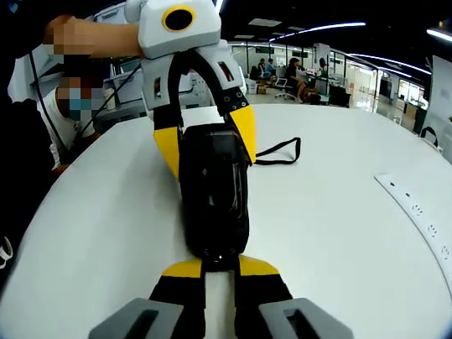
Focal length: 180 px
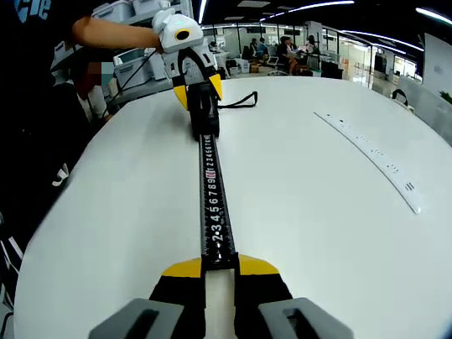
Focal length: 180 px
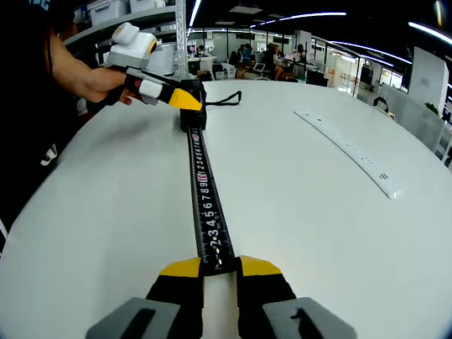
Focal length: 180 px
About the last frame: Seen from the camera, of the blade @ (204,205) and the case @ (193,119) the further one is the case.
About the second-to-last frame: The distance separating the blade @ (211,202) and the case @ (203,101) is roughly 0.163 m.
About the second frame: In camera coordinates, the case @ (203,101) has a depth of 0.252 m.
